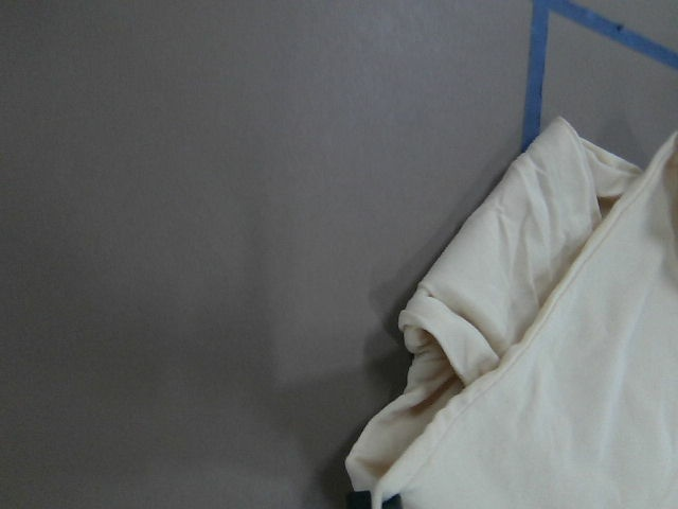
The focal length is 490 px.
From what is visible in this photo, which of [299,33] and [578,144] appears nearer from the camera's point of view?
[299,33]

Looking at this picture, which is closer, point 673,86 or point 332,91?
point 332,91

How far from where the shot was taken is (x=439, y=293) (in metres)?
0.20

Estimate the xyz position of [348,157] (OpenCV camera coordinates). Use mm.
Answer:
(3, -39, 190)

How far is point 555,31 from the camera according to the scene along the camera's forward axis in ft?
0.79

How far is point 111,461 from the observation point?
15.5 cm

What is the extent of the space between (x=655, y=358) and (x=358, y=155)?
0.18 m

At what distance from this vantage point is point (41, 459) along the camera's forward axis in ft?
0.48

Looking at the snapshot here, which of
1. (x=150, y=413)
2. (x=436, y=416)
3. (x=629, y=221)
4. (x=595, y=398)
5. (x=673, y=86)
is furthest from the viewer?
(x=673, y=86)

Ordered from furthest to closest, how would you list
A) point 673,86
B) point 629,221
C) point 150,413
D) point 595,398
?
point 673,86 > point 629,221 > point 595,398 > point 150,413

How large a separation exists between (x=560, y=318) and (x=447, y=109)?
104 mm

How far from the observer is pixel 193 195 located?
168 mm

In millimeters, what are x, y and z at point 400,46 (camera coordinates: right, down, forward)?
(25, -87, 204)

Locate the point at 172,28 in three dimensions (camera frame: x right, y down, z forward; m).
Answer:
(-0.058, -0.079, 0.170)

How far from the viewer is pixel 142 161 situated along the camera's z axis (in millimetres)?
164

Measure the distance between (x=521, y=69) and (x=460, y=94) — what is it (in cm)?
3.9

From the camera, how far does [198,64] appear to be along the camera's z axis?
0.566ft

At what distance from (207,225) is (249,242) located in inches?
0.62

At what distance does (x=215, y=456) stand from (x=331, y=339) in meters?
0.06

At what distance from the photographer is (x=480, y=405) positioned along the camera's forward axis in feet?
0.63

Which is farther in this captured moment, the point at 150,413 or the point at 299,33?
the point at 299,33

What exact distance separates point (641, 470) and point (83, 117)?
0.27m

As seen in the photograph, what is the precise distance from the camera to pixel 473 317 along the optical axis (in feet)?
0.65
